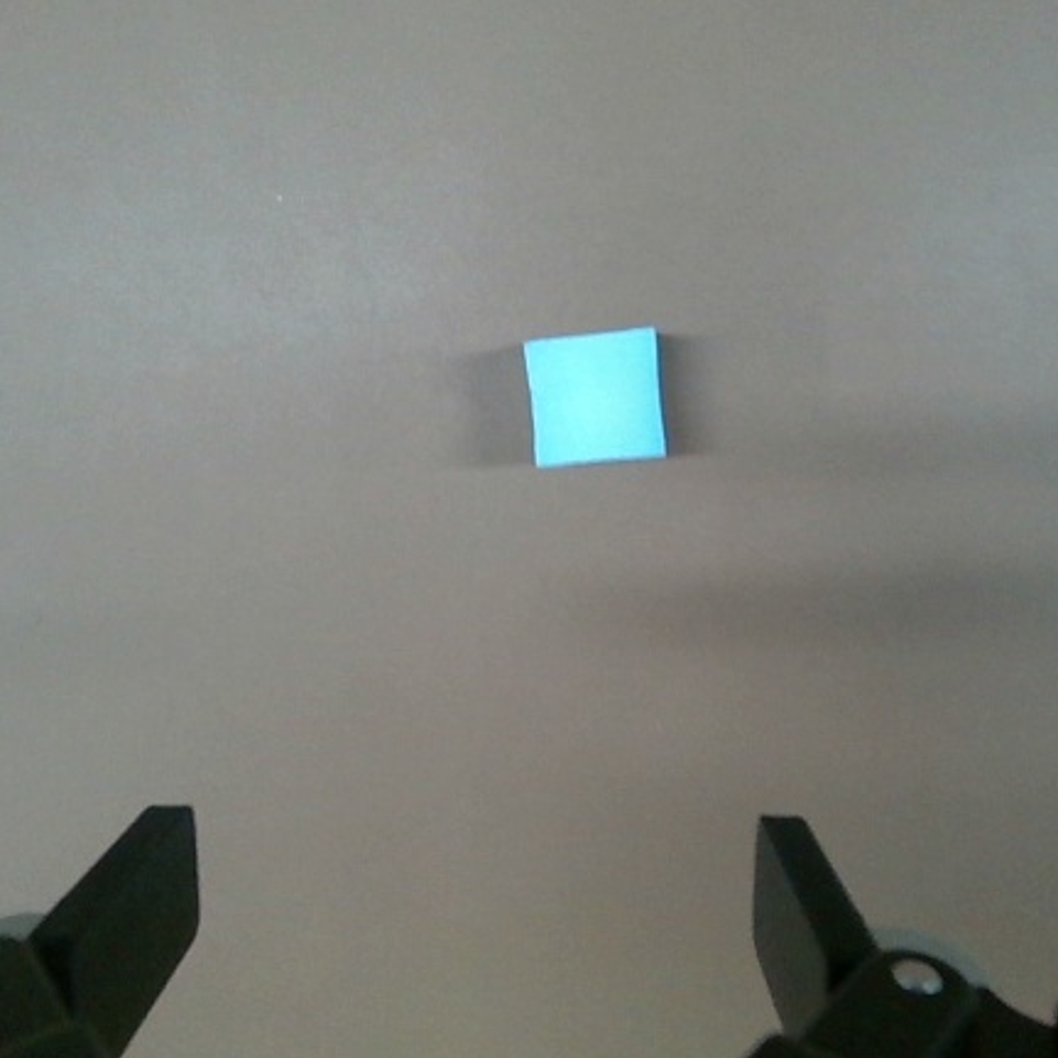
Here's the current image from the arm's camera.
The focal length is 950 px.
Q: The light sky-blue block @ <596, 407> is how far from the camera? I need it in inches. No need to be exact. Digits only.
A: 17
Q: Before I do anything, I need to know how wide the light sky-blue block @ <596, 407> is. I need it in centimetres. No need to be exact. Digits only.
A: 6
